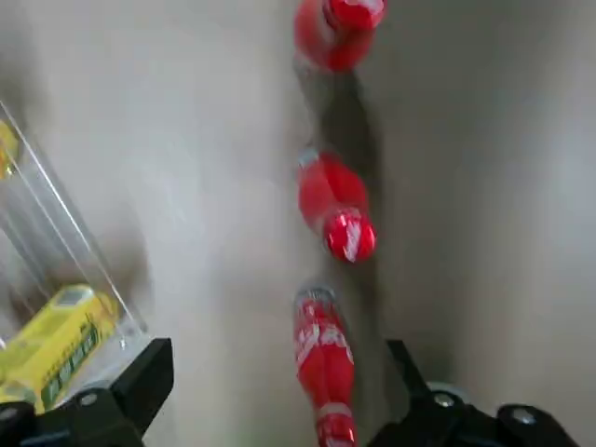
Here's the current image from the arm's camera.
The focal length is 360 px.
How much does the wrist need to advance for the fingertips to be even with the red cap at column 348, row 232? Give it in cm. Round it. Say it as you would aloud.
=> five centimetres
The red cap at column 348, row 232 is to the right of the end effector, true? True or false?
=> true
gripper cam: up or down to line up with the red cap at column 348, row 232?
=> up
